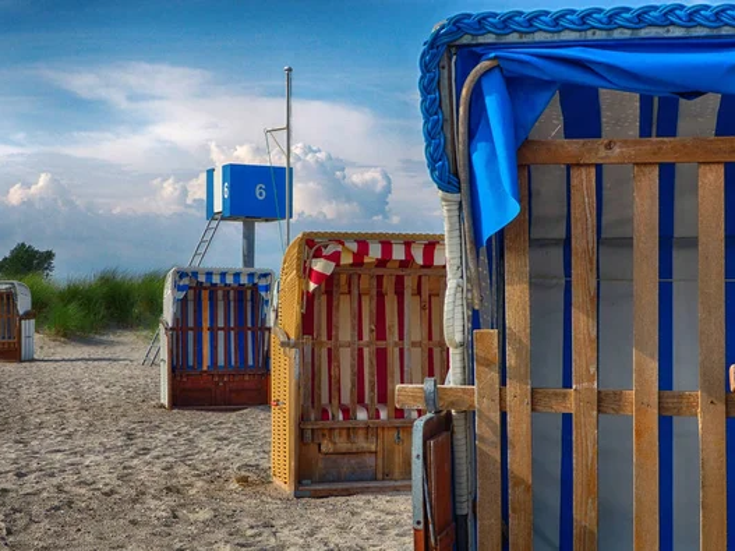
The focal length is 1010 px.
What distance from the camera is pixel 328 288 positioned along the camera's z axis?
861cm

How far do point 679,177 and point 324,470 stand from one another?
525 centimetres

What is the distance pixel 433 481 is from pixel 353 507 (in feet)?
15.6

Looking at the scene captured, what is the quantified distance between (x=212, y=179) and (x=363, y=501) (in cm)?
1819

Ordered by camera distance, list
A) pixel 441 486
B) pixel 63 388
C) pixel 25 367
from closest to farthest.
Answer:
pixel 441 486, pixel 63 388, pixel 25 367

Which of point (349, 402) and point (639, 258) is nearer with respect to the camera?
point (639, 258)

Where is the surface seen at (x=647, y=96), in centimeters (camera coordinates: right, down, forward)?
(108, -69, 387)

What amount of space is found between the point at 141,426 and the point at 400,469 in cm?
535

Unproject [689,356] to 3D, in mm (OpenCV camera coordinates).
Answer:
(1328, 333, 4128)

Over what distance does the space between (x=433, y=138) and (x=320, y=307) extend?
513 centimetres

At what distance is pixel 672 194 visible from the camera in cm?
408

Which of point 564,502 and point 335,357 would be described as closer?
point 564,502

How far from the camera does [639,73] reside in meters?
3.39

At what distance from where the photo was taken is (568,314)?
416 centimetres

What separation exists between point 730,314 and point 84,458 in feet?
26.4

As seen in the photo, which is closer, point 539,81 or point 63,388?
point 539,81

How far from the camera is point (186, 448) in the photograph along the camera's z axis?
11.0 m

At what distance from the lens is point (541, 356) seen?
4.19 metres

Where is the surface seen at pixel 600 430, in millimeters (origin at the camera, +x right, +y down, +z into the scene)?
(974, 647, 4192)

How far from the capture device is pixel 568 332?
417cm

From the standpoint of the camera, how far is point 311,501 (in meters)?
8.33

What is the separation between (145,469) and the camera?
990 centimetres

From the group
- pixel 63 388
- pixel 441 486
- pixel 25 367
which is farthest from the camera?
pixel 25 367
